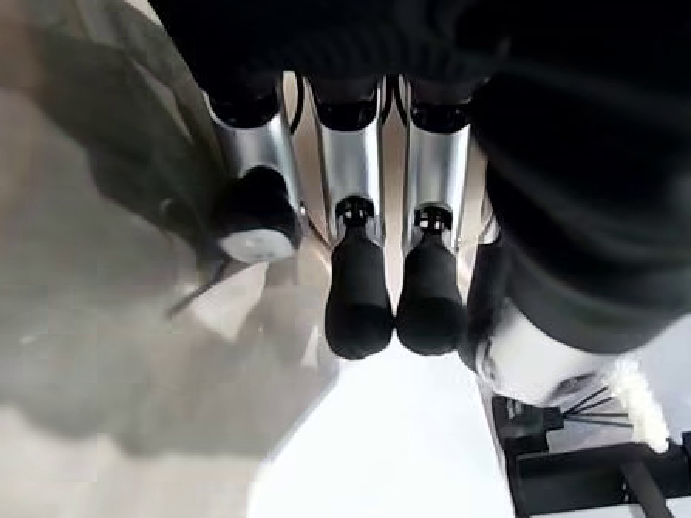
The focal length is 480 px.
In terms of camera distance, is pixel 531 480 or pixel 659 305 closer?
pixel 659 305

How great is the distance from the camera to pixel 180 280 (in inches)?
4.82

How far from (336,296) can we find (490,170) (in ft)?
0.197

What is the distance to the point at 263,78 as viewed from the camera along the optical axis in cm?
9.6

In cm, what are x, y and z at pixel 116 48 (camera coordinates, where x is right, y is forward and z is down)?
(-4.6, 10.7, -4.2)

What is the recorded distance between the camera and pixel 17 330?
0.089 meters

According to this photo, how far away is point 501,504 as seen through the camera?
14.27 inches

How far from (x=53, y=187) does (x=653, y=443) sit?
0.464 metres

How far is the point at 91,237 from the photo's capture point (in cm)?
10.0

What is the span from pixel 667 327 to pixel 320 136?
3.57 inches

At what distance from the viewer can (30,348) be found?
0.080 m

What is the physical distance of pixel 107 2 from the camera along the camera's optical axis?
11.9 centimetres

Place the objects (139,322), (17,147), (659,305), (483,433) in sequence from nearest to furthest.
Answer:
(659,305), (17,147), (139,322), (483,433)

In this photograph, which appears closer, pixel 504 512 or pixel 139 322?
pixel 139 322

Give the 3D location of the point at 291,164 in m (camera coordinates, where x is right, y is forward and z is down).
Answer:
(-0.012, 0.118, -0.022)

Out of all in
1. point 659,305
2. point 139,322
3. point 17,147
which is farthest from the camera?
point 139,322

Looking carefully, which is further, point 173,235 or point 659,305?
point 173,235

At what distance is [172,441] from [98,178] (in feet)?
0.173

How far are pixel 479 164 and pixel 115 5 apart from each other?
0.095 metres

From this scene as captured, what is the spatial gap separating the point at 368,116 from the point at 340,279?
4.1 cm

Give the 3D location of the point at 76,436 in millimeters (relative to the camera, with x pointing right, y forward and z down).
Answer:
(-38, 72, 25)

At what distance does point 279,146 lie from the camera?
0.114 meters

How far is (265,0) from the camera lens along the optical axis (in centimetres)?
6.5
